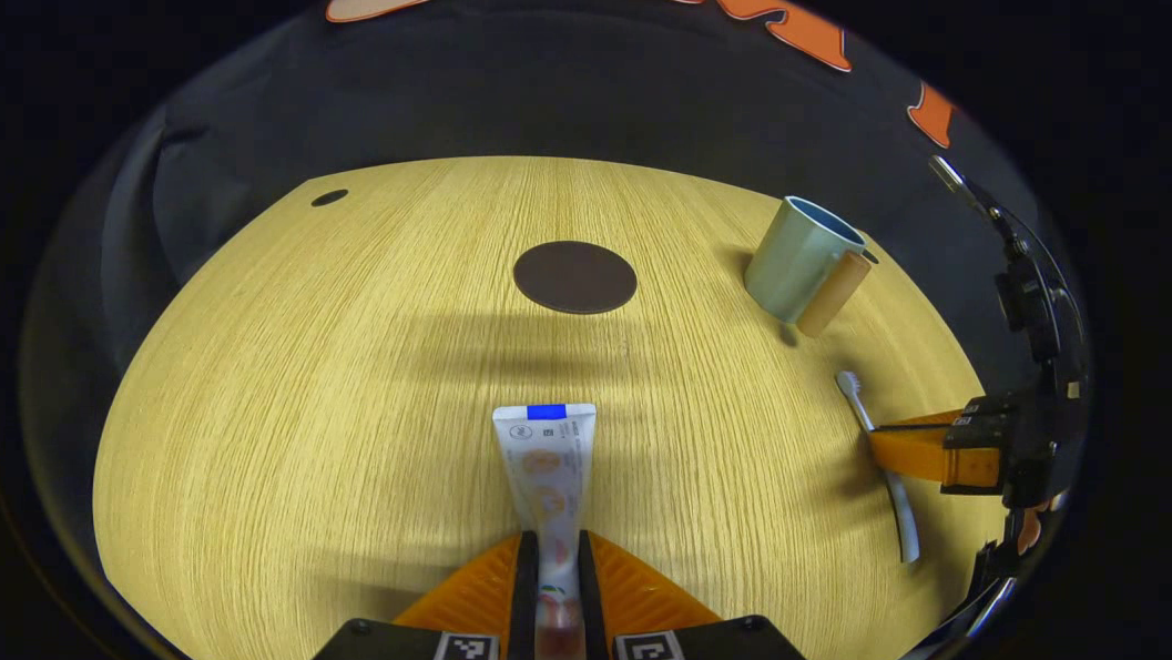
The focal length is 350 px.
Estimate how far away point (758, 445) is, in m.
0.190
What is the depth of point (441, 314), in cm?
23.3
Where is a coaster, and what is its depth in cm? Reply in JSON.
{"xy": [574, 277], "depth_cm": 26.2}
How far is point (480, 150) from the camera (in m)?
0.418
